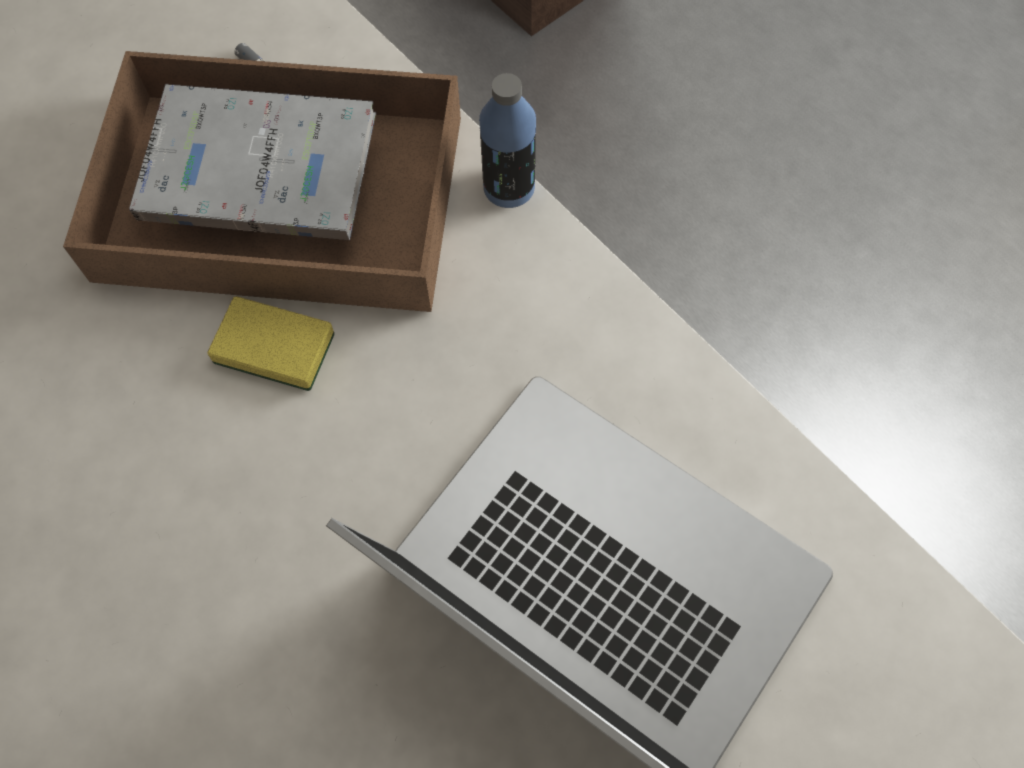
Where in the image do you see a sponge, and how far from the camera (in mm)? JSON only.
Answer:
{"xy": [271, 343], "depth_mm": 1116}

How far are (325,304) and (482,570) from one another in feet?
1.134

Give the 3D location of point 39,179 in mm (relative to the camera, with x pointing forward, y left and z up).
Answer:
(1234, 546, 236)

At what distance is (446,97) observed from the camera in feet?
4.004

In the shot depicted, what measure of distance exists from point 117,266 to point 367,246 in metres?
0.265

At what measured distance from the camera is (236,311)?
3.715ft

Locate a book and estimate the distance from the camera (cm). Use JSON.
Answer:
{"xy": [255, 162], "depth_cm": 115.3}

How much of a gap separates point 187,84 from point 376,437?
0.493 m

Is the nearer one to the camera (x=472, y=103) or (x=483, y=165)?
(x=483, y=165)

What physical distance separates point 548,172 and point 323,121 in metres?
1.250

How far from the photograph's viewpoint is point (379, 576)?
103.9 centimetres

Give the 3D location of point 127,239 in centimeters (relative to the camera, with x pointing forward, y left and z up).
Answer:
(119.5, 43.0, 16.2)

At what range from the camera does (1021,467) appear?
207.7 centimetres

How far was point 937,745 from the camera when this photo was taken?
96.9cm

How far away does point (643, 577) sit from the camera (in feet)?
3.354

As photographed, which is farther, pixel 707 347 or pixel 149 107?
pixel 149 107

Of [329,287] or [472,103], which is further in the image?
[472,103]

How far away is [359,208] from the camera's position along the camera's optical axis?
3.966 ft

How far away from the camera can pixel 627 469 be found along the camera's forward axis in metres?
1.068
